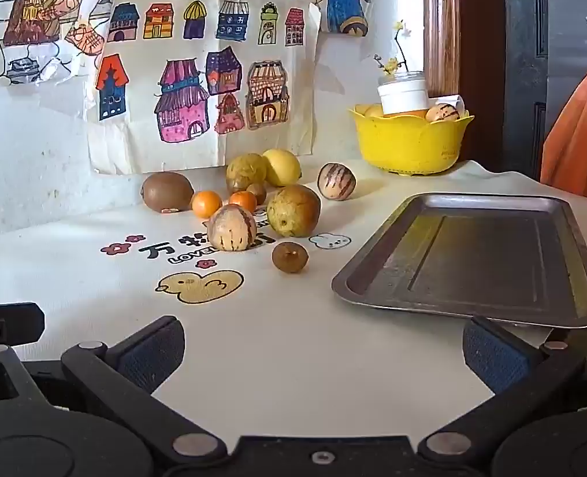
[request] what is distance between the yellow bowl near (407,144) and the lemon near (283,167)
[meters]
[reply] Roughly 0.190 m.
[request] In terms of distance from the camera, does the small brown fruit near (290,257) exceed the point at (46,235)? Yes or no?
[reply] No
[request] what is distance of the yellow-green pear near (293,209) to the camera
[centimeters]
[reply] Maybe 41.1 cm.
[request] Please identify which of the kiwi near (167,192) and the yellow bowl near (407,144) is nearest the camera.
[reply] It looks like the kiwi is nearer.
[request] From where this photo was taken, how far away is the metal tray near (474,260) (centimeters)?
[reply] It's 36.4 cm away.
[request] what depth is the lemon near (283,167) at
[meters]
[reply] Maybe 0.599 m.
